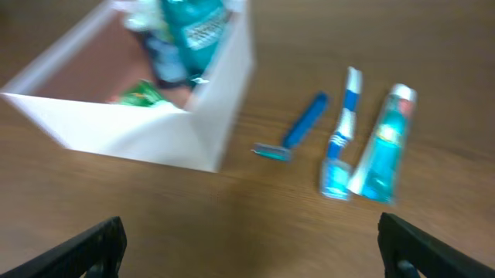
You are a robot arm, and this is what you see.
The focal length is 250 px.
Operator: Would a small pan to the right move the blue-and-white toothbrush at 336,170 closer to the edge of the picture?
Robot: No
Operator: To shove the blue-and-white toothbrush at 336,170 toward the middle of the image, which side of it do you press on, right or left?
Robot: Right
